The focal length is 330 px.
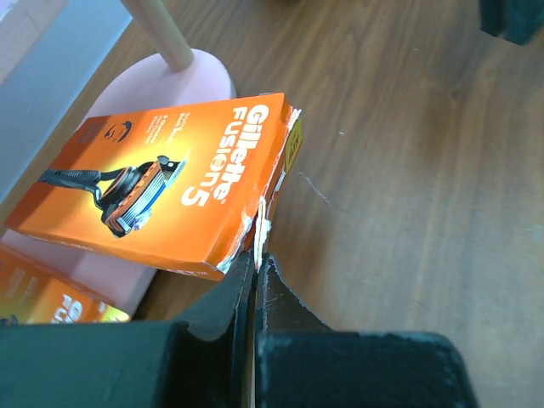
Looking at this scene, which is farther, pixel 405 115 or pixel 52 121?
pixel 52 121

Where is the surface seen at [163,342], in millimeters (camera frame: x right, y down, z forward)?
(-12, 14, 33)

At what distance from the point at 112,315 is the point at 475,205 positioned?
0.283 meters

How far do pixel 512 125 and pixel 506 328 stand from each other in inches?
6.19

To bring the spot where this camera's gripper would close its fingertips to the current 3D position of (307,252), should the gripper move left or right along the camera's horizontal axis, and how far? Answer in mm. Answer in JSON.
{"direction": "right", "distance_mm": 32}

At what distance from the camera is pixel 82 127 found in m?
0.243

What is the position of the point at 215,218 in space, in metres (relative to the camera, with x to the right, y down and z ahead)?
(-0.027, 0.005, 0.144)

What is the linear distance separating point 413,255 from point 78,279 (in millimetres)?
272

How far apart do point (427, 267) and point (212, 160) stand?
0.171 metres

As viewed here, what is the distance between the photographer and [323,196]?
0.283 meters

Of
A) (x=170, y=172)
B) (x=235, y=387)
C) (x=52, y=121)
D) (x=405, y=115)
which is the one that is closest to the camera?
(x=235, y=387)

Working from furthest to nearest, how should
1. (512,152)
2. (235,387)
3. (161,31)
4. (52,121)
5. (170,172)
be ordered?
1. (52,121)
2. (161,31)
3. (512,152)
4. (170,172)
5. (235,387)

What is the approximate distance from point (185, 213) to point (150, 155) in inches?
2.26

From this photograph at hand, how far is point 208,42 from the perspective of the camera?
409mm

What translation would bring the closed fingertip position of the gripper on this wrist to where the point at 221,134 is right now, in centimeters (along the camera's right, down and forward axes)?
(-2.1, -6.2, 2.6)

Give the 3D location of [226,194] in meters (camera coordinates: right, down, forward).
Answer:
(-0.023, -0.006, 0.150)

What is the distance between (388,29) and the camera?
13.24 inches

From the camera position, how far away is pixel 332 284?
0.251 metres

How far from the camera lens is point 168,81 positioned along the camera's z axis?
354 millimetres

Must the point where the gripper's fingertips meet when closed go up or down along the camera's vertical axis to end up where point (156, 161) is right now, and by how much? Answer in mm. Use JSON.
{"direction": "up", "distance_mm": 49}

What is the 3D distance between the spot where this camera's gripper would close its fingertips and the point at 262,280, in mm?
39

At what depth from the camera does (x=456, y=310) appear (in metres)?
0.221

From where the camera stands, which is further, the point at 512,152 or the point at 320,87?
the point at 320,87

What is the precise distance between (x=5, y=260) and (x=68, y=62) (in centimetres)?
28.4

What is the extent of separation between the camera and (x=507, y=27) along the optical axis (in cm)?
17.9

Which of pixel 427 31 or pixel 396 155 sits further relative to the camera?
pixel 427 31

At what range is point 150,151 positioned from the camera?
19.2cm
